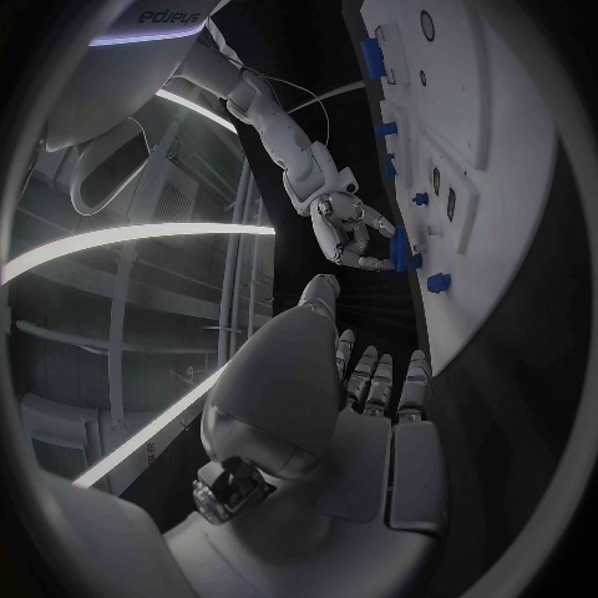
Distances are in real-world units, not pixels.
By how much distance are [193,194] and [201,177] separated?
0.27m

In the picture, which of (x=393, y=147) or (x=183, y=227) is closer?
(x=393, y=147)

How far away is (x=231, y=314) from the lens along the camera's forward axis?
2.04m

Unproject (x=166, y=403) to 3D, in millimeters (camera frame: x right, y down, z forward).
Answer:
(-1786, 1080, 1665)

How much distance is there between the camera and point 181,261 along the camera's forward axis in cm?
181.9

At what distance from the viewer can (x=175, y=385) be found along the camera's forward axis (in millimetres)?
1789

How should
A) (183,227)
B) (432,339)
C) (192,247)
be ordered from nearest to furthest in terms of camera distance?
1. (432,339)
2. (183,227)
3. (192,247)

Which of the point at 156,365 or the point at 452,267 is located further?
the point at 156,365

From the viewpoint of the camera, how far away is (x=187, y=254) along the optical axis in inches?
74.20

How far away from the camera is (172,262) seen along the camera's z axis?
172.7 centimetres

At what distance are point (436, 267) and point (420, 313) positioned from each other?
4.74 inches

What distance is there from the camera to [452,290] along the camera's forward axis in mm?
114

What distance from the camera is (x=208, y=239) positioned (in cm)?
211.8

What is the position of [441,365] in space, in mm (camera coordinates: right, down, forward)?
(150, 57, 144)

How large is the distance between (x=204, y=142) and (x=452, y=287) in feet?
10.90

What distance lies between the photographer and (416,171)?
0.513 feet

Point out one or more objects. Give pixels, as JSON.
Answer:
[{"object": "gear", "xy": [399, 249]}]

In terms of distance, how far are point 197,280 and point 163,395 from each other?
1312 mm
